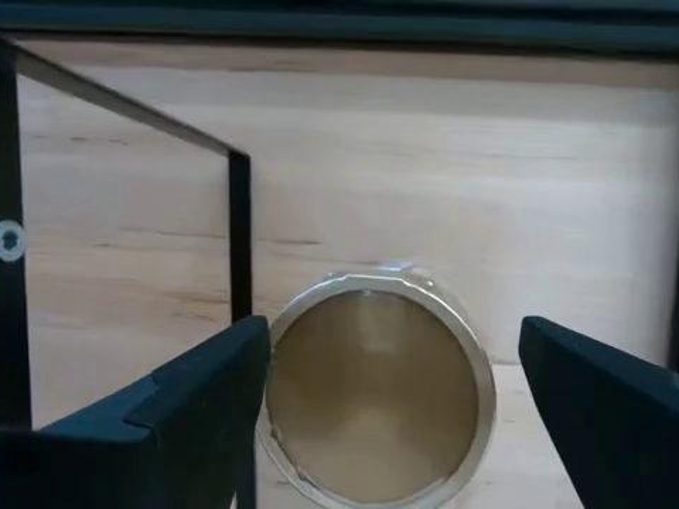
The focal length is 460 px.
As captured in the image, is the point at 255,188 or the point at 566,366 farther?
the point at 255,188

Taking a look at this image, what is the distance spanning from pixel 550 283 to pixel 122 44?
232 mm

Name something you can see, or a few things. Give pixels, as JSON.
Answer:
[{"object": "tan-topped spice jar", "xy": [374, 389]}]

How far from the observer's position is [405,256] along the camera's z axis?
0.214 m

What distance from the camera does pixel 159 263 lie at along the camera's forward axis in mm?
224

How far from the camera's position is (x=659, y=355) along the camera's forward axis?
20.7cm

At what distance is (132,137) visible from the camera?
0.222 m

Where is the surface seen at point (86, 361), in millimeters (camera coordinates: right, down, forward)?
(-126, 53, 230)

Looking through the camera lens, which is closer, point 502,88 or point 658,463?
point 658,463

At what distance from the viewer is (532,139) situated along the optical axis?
0.678ft

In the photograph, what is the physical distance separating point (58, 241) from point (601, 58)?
0.887ft

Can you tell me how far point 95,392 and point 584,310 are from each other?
0.241 m

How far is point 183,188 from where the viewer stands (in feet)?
0.726

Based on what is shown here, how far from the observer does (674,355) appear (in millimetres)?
202

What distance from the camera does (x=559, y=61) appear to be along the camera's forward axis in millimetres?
203

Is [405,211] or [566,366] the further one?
[405,211]

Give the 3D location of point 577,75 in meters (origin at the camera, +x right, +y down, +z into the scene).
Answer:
(0.108, -0.081, 0.203)

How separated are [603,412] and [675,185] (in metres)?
0.177
